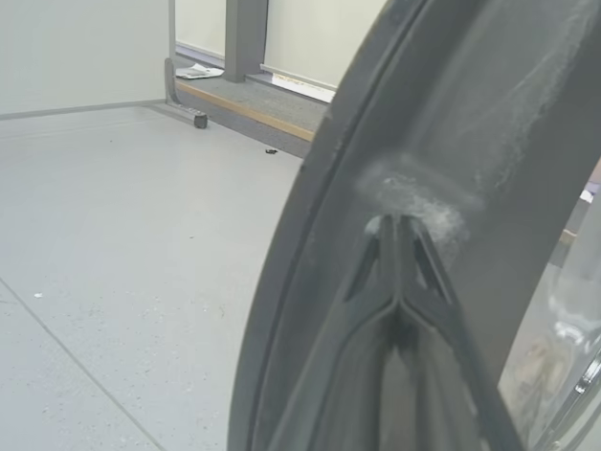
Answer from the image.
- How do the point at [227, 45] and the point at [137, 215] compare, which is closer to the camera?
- the point at [137, 215]
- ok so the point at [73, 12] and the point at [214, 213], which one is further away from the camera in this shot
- the point at [73, 12]
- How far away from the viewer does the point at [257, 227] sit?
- roughly 1.31 m
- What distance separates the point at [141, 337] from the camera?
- roughly 0.93 m
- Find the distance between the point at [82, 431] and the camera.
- roughly 0.76 m
